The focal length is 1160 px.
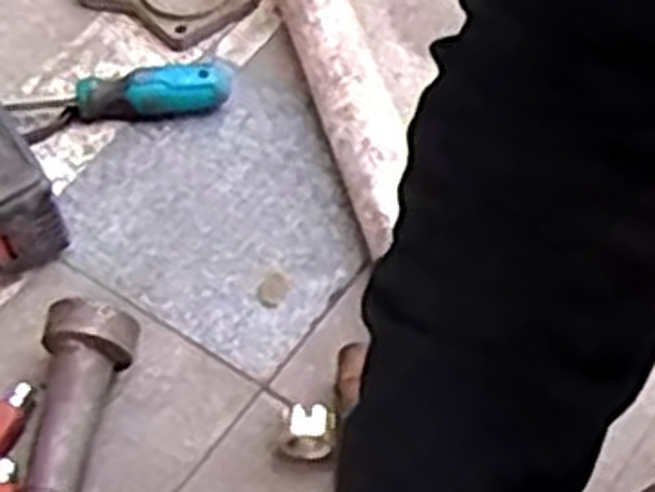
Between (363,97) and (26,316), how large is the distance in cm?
26.0

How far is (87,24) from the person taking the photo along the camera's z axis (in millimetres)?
880

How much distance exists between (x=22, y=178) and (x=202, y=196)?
13.3 centimetres

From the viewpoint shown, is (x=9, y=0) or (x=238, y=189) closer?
(x=238, y=189)

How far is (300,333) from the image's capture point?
71.7 cm

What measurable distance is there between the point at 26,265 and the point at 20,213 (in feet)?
0.171

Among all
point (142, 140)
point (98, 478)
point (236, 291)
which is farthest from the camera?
point (142, 140)

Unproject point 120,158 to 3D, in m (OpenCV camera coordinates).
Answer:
(-0.143, -0.060, 0.805)

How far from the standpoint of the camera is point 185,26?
0.861 m

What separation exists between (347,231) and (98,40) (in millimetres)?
254

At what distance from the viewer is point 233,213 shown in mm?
771

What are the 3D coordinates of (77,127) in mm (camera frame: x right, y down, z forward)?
(-175, -82, 813)

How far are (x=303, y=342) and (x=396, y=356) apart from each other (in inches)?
12.99

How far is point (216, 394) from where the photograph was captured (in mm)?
692

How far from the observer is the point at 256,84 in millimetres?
839

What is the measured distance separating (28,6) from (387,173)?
1.102ft

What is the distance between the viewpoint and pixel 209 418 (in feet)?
2.242

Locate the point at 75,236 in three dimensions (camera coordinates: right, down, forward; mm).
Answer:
(-166, -6, 761)

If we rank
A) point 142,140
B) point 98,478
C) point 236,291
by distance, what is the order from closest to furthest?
point 98,478 → point 236,291 → point 142,140

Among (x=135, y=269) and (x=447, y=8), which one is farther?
(x=447, y=8)

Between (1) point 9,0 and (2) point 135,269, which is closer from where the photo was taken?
(2) point 135,269

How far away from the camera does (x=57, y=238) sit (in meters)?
0.734

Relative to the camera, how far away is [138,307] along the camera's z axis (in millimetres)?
730
